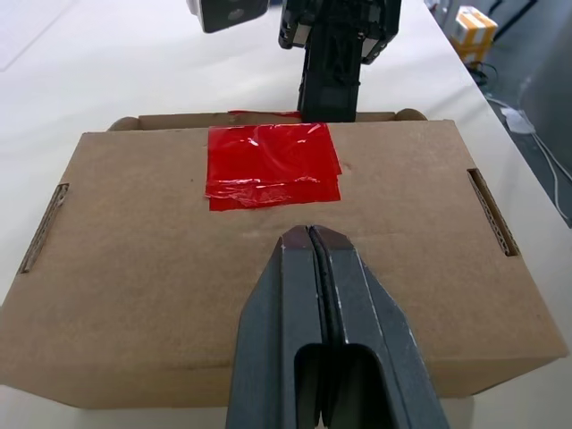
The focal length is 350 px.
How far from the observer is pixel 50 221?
0.367 ft

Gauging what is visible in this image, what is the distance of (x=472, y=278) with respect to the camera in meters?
0.10

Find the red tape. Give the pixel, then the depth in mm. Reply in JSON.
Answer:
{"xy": [273, 165], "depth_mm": 123}

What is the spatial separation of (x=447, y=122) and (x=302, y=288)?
108mm

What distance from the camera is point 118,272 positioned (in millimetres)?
99

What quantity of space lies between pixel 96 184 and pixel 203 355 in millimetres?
73

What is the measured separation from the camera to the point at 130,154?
12.7 centimetres

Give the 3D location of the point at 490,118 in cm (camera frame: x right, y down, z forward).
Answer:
(13.6, -6.6, 23.3)

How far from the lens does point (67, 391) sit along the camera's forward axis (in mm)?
100

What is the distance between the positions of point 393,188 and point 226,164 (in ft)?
0.19

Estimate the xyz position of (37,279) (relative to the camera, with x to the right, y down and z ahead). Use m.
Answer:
(-0.070, 0.018, 0.099)

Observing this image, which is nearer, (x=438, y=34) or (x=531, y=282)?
(x=531, y=282)

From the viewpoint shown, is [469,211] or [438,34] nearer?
[469,211]

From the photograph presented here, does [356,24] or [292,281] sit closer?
[292,281]

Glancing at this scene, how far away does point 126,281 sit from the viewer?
97 millimetres

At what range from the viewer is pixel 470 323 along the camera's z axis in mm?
90

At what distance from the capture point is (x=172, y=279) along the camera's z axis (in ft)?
0.32
